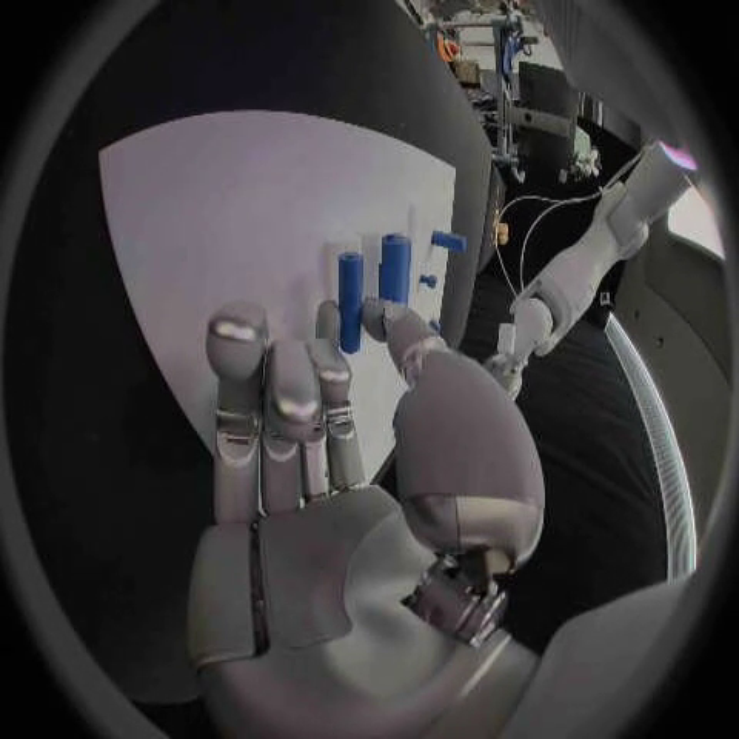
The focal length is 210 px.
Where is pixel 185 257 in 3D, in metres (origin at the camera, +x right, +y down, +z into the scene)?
(-0.079, -0.039, 0.067)

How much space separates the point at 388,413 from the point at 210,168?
1.002 ft

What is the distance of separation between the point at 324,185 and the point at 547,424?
151.5cm

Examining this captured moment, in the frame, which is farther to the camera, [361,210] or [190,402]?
[361,210]

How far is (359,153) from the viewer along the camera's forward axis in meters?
0.121

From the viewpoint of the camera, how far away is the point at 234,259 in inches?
3.42

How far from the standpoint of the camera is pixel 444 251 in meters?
0.314

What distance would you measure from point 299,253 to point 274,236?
19mm

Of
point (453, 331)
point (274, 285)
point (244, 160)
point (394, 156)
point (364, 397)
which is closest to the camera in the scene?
point (244, 160)

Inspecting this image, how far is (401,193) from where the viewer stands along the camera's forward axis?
17.3cm

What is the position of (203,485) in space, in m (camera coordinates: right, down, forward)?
(-0.106, 0.062, 0.106)

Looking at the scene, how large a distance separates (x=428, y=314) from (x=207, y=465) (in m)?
0.329

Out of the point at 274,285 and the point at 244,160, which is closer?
the point at 244,160

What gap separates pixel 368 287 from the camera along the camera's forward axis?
7.11 inches

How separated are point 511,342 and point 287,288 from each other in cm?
39.1

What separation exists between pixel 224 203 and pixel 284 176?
0.036 meters

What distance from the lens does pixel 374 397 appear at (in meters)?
0.257

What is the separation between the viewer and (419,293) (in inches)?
10.62

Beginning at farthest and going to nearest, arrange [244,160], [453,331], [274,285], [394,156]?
[453,331], [394,156], [274,285], [244,160]

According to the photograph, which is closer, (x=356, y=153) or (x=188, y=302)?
(x=188, y=302)

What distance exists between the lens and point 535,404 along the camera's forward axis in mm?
1102

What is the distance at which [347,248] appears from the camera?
14.6cm

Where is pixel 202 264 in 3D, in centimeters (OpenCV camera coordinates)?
(-7.4, -3.9, 7.5)
